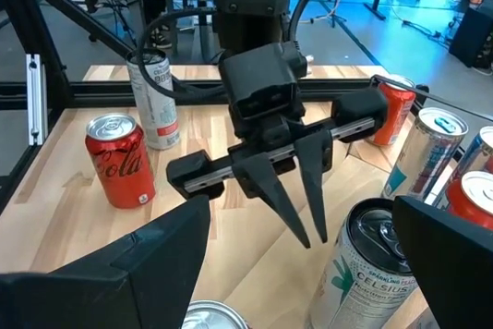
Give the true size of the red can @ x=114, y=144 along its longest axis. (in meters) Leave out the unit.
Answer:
0.126
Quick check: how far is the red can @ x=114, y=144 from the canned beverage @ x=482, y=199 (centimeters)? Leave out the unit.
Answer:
37.7
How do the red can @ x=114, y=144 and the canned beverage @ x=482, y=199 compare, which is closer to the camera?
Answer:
canned beverage
